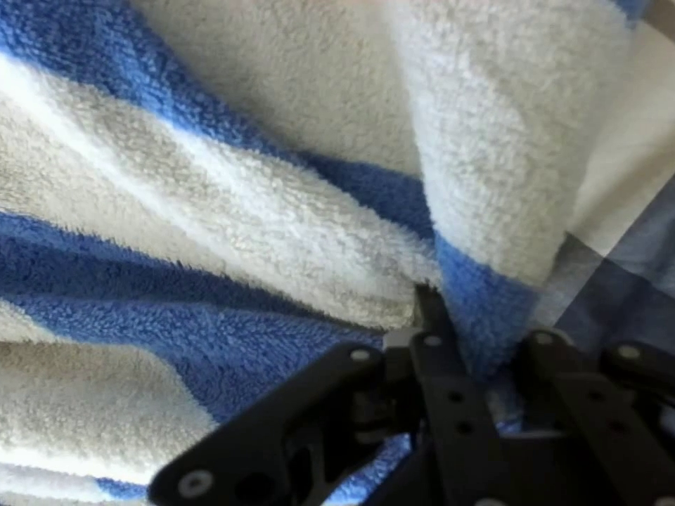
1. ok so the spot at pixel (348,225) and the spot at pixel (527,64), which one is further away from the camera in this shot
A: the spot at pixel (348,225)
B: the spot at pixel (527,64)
A
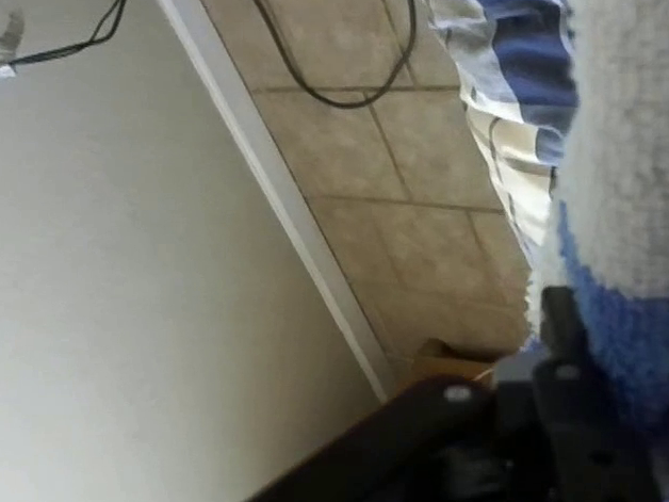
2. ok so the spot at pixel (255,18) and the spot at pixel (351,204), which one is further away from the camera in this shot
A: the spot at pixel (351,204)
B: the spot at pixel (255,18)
A
